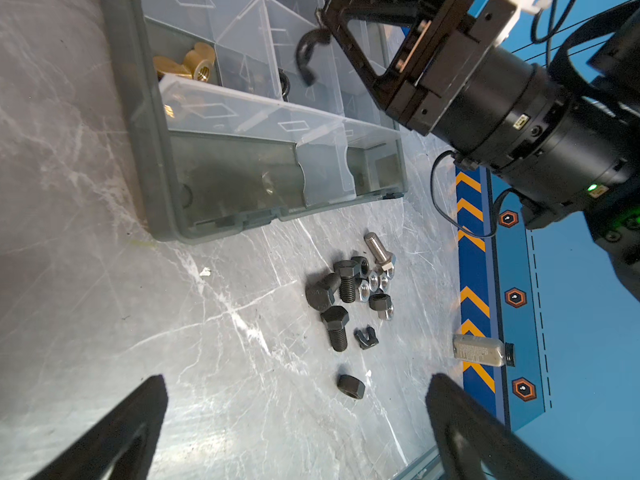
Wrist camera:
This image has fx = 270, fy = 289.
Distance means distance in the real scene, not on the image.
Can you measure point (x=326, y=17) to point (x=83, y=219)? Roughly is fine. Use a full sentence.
Taking depth into account, point (x=326, y=17) and point (x=83, y=219) are 19 centimetres apart.
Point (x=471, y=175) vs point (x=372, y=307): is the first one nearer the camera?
No
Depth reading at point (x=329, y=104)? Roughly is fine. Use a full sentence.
The camera is separated from point (x=329, y=104) by 23 centimetres.
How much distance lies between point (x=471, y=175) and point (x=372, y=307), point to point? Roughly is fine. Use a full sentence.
Point (x=372, y=307) lies at a distance from point (x=471, y=175) of about 69 centimetres.
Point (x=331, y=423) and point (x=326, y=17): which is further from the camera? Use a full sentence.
From the camera's viewpoint, the farther of point (x=331, y=423) and point (x=326, y=17) is point (x=331, y=423).
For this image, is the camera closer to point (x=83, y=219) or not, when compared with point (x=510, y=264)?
Yes
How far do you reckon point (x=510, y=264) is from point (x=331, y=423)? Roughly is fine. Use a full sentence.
Taking depth into account, point (x=510, y=264) and point (x=331, y=423) are 69 centimetres apart.
